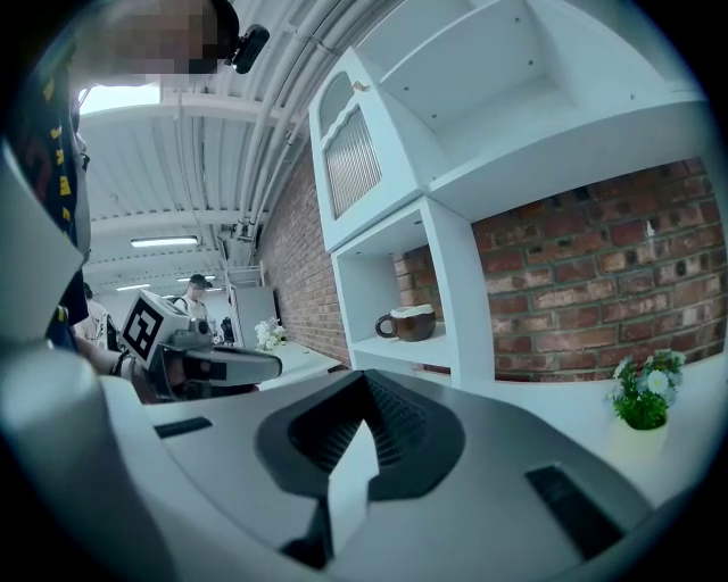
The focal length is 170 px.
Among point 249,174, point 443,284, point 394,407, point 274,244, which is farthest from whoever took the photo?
point 274,244

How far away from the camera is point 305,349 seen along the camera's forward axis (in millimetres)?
1517

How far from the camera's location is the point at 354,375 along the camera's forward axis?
0.332ft

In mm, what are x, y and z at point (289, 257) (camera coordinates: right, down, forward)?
(-789, -317, 1724)

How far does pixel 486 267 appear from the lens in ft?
1.418

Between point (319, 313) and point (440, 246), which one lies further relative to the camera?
point (319, 313)

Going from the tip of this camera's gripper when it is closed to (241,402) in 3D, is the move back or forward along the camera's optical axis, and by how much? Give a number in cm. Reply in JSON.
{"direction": "back", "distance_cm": 5.3}

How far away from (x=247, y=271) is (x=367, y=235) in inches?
124.88

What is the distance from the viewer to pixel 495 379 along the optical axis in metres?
0.416

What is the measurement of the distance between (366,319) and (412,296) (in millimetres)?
253

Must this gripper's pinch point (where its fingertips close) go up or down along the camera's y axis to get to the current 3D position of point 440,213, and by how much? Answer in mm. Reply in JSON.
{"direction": "up", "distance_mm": 174}

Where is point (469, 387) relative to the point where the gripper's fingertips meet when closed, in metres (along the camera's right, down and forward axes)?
(0.179, 0.110, 0.126)

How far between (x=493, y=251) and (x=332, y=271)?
34.21 inches

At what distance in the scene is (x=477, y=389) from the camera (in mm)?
259

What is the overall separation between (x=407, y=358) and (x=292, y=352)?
1.435 metres

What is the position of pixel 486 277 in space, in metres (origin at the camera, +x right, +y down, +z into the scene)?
(0.351, -0.027, 0.434)

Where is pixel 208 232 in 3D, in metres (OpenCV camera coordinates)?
(-3.010, -1.066, 2.579)

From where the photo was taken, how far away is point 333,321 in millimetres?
1133

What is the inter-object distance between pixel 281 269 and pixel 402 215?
2.051 m

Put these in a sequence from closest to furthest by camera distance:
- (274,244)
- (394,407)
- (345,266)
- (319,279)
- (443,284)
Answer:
(394,407)
(443,284)
(345,266)
(319,279)
(274,244)

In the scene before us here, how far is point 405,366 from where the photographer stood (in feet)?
1.782

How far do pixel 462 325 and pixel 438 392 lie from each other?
19.7cm

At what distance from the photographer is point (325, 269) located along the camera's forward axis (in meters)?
1.146

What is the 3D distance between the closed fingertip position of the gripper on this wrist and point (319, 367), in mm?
1067

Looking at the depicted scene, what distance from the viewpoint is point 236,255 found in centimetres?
353.0

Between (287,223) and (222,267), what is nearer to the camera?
(287,223)

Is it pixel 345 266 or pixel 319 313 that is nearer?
pixel 345 266
